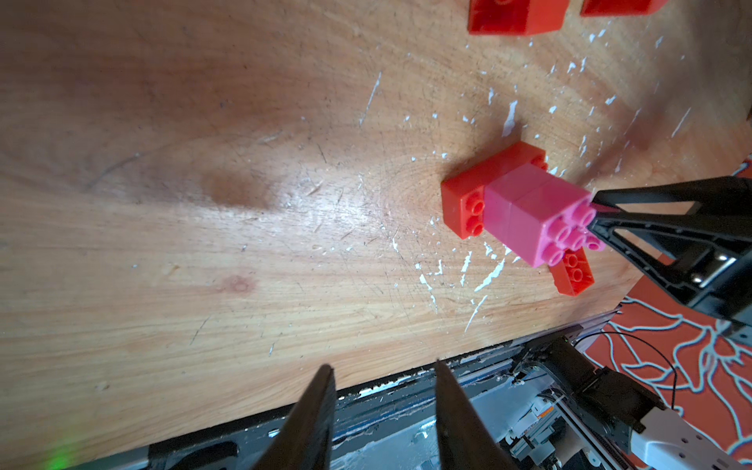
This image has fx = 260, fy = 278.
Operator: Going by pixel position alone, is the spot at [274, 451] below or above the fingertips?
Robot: Below
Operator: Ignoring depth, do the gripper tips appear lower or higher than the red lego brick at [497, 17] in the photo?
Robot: Lower
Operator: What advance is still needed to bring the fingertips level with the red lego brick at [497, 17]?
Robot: About 6.7 centimeters
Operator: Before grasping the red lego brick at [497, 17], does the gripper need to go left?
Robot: No
